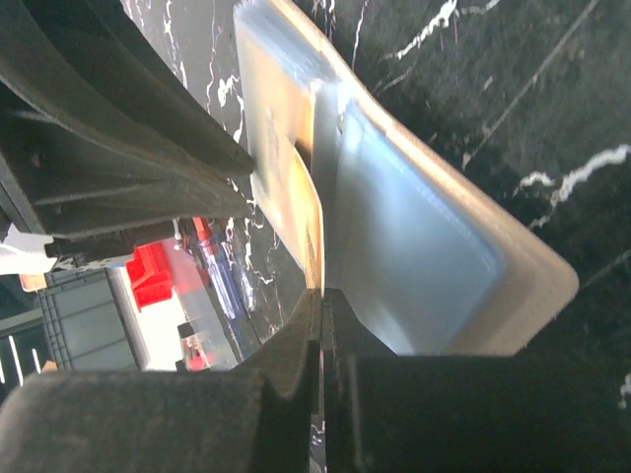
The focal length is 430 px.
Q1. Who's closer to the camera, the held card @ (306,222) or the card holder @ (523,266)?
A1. The card holder

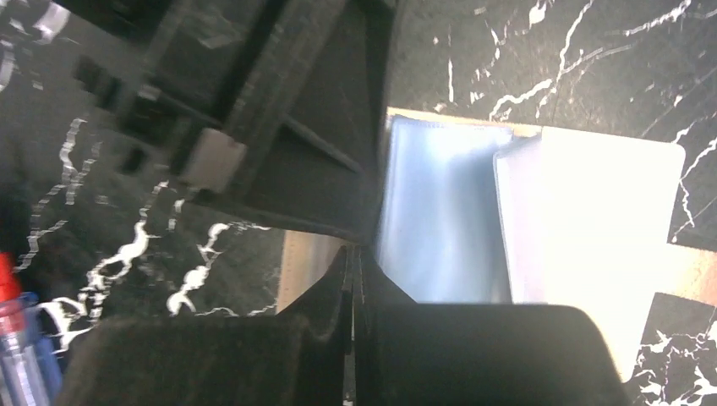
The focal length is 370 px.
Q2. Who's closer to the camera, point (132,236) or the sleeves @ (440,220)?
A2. The sleeves @ (440,220)

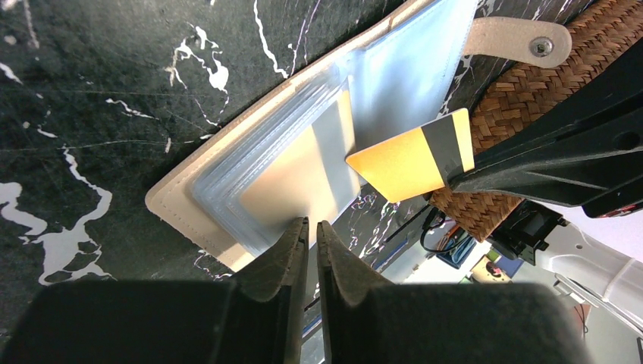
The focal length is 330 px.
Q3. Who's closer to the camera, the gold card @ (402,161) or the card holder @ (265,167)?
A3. The card holder

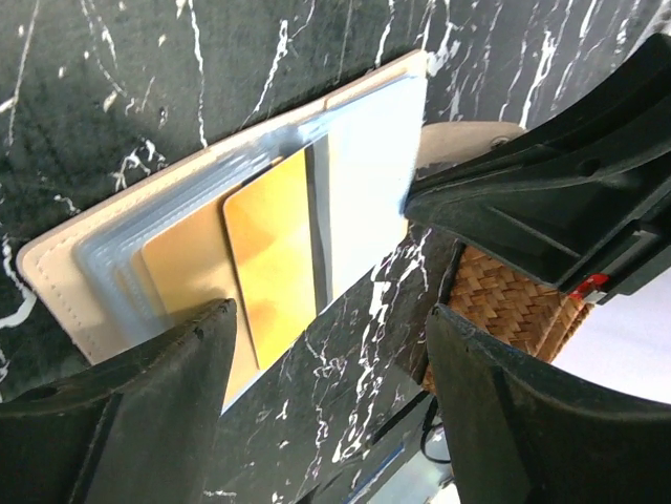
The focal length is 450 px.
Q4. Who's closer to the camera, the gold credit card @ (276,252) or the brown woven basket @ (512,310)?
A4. The gold credit card

